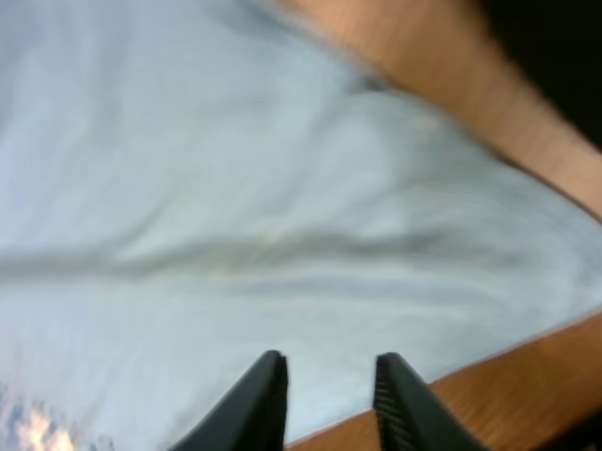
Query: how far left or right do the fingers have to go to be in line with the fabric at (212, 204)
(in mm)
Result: 59 millimeters to the left
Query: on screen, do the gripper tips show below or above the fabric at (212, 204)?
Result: below
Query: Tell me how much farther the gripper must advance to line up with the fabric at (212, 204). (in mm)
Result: 117 millimeters
